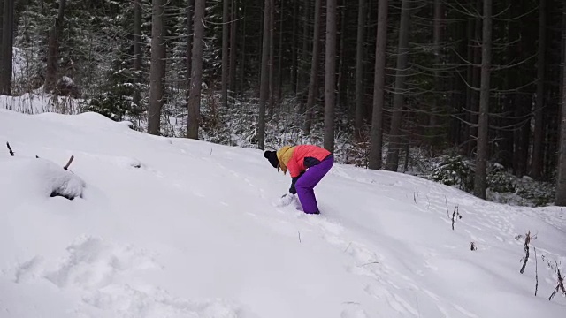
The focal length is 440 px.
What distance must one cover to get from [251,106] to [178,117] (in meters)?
4.97

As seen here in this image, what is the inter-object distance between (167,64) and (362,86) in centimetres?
1456

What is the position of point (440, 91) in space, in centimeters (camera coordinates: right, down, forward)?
(601, -258, 1677)

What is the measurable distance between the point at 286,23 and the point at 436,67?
51.2 ft

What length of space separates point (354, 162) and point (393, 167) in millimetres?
1551

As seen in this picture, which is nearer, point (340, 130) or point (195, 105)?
point (195, 105)

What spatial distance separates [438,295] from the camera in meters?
4.45

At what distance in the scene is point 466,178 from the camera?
14.0 meters

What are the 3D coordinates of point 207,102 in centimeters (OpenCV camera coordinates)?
(-361, -272, 2100)

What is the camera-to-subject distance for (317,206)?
6082 millimetres

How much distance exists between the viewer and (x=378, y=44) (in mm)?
13297

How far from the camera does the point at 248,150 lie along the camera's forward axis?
411 inches

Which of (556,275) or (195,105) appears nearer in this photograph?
(556,275)

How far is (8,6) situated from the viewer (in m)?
20.9

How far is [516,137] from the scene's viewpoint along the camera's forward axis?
876 inches

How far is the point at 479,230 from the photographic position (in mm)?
7109

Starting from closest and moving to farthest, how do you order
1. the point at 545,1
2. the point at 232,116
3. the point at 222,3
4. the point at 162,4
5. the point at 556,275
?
1. the point at 556,275
2. the point at 162,4
3. the point at 545,1
4. the point at 232,116
5. the point at 222,3

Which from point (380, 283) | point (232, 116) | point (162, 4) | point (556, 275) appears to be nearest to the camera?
point (380, 283)

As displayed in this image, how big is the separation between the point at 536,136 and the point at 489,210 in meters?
11.9

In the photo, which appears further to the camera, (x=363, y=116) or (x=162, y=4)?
(x=363, y=116)

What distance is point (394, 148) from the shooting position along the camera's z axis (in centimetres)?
1491

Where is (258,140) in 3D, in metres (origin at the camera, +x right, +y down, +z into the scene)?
(-0.97, -0.76, 17.50)

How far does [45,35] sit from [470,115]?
23074 mm
